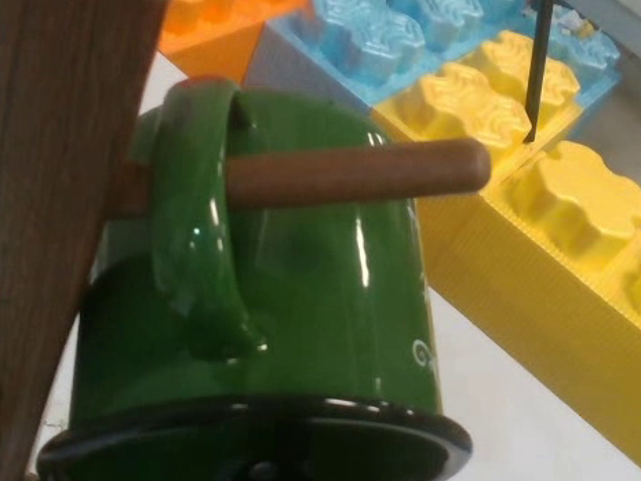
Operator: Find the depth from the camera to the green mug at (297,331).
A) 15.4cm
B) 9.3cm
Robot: A)
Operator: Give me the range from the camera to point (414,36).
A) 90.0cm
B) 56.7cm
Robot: A)
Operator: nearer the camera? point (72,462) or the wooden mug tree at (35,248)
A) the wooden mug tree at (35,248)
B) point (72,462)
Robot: A)
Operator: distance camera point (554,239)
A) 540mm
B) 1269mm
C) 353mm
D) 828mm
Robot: D)
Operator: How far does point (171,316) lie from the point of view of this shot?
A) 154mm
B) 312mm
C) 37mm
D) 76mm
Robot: A)
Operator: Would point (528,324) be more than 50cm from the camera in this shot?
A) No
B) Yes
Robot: B)
